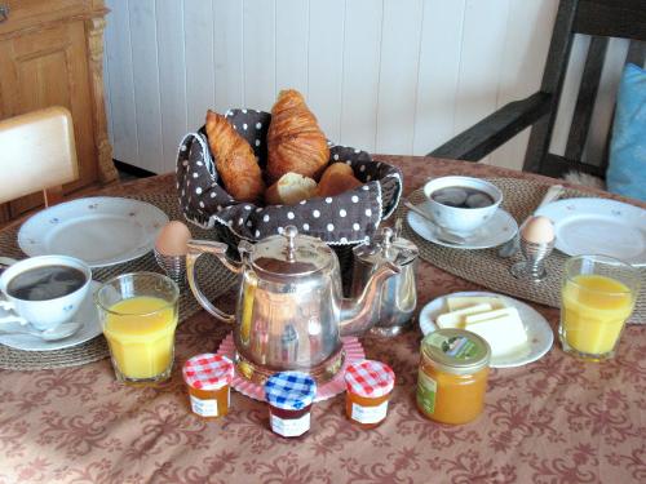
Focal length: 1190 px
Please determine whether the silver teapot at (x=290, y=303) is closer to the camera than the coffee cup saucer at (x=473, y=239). yes
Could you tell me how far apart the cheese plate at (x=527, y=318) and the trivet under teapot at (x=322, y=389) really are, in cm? Somewhere around 27.2 cm.
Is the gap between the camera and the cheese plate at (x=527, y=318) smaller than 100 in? yes
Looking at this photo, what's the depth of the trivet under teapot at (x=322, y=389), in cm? 122.9 cm.
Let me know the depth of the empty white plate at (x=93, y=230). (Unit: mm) 1515 mm.
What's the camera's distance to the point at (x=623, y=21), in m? Maybe 1.977 m.
